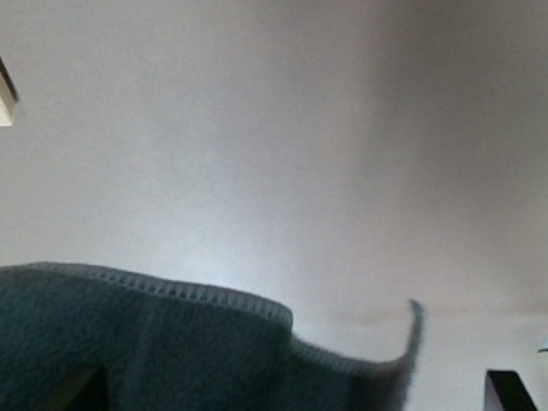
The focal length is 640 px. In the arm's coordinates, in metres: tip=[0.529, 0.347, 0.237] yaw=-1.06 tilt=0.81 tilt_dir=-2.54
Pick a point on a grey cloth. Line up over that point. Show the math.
Grey cloth: at (197, 403)
Going straight down, the gripper lands at: (301, 381)
Error right in the image ~ -0.025 m
Error up in the image ~ 0.005 m (measured parallel to the ground, though from here the point appears below the landing spot)
Image right, in the arm's axes = (cos(yaw), sin(yaw)) = (cos(-1.06), sin(-1.06)) = (0.489, -0.872)
Image up, in the arm's axes = (-sin(yaw), cos(yaw)) = (0.872, 0.489)
Move = error right * image right + error up * image up = -0.025 * (0.489, -0.872) + 0.005 * (0.872, 0.489) = (-0.008, 0.024) m
Goal = tip + move = (0.529, 0.347) + (-0.008, 0.024) = (0.521, 0.371) m
Distance to move = sqrt((-0.008)**2 + 0.024**2) = 0.025 m
Already lined up (within 0.02 m)? 0.025 >= 0.02, so no
